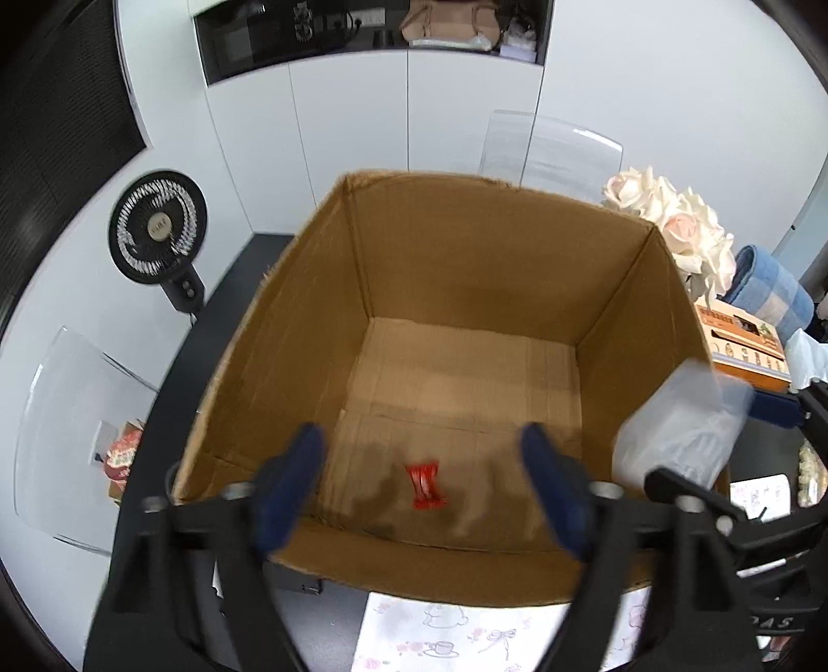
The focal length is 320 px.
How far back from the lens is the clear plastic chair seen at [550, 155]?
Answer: Around 878 millimetres.
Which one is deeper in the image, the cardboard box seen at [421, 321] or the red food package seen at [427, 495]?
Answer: The cardboard box.
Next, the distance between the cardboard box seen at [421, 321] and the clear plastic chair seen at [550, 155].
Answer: About 884 millimetres apart.
